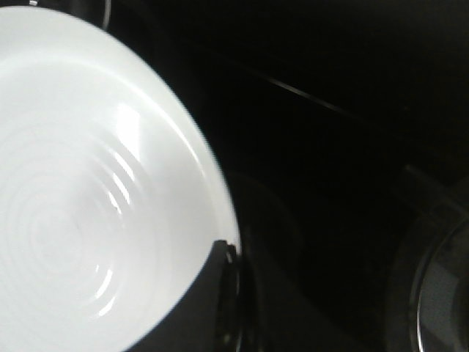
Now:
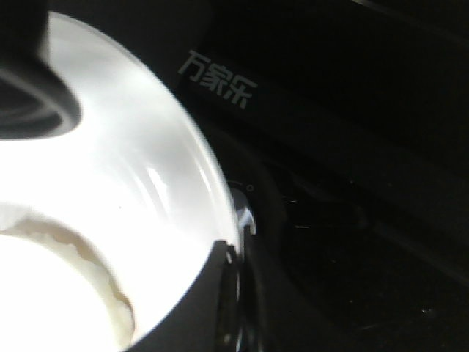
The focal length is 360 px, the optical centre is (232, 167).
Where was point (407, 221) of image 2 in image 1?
out of view
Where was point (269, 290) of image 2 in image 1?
on the gripper
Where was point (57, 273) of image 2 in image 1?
out of view
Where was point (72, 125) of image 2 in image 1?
out of view
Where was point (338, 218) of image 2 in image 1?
out of view
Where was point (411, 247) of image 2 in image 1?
out of view
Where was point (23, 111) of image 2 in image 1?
out of view
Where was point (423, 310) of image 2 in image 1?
out of view
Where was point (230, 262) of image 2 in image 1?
on the gripper
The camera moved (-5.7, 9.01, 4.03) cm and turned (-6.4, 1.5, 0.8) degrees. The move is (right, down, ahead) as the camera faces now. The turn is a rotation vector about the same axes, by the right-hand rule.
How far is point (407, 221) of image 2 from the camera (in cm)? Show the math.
Match in image 1: out of view, so can't triangulate
Depth ≈ 16.6 cm
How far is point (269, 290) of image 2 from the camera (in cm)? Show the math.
Match in image 1: it moves with the camera, so can't triangulate
Depth ≈ 8.1 cm
